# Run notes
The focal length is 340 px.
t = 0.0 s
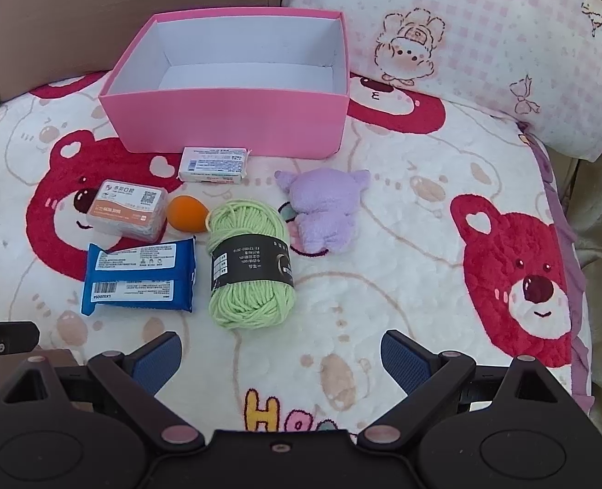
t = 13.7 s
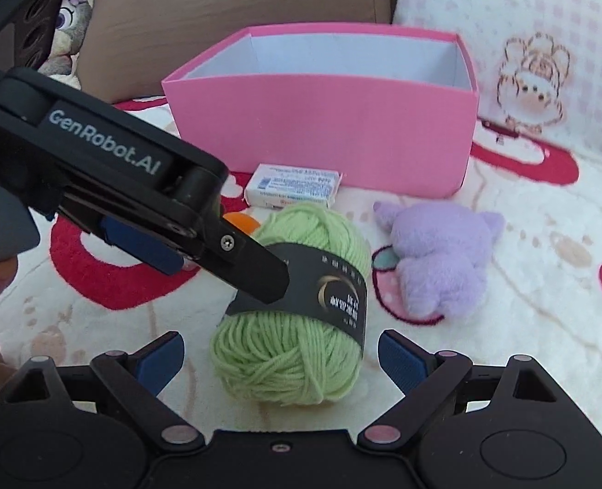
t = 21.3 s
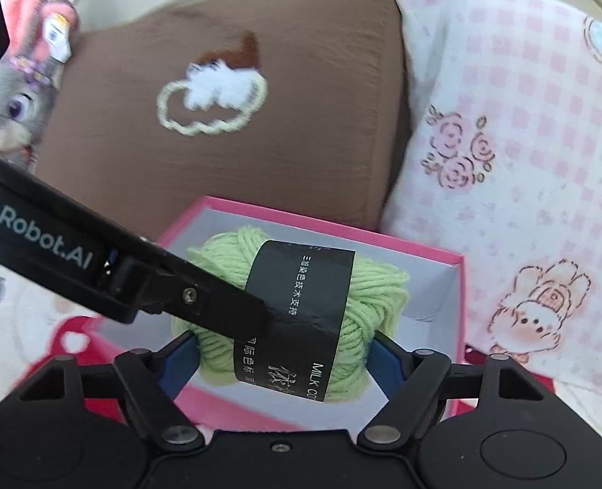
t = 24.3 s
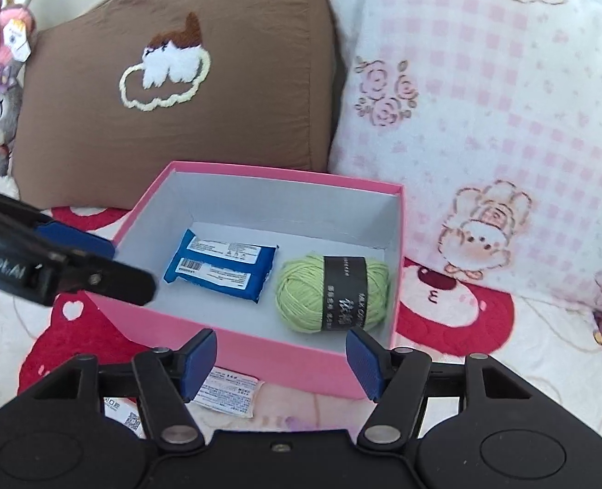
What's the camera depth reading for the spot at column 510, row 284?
38.4 cm
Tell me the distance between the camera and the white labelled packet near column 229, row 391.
30.6 cm
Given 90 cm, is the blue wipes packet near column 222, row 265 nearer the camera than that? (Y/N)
Y
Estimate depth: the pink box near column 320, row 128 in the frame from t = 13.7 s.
28.3 cm
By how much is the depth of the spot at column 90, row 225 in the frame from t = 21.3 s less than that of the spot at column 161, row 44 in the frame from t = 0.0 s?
39.5 cm
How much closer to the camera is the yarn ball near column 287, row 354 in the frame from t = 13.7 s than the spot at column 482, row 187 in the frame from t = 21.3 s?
13.6 cm
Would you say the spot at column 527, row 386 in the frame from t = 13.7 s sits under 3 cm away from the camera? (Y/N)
N
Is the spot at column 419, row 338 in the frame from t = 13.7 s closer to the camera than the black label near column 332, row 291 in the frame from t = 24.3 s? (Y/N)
Y
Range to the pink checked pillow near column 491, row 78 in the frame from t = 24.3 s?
27.1 cm
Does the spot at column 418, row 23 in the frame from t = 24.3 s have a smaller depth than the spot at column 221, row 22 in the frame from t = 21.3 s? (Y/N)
Y
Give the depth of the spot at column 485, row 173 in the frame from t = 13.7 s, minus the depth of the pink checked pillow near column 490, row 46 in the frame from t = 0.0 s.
-8.6 cm
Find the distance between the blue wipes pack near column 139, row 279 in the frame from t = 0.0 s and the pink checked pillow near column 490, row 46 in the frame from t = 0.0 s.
58.2 cm
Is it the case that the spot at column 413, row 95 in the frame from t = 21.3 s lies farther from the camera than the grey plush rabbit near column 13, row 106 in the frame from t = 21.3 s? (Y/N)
N
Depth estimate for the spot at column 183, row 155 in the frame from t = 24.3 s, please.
40.7 cm
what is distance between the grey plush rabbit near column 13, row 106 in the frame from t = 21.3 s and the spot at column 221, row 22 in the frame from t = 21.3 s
42.8 cm
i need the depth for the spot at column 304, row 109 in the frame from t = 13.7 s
27.3 cm
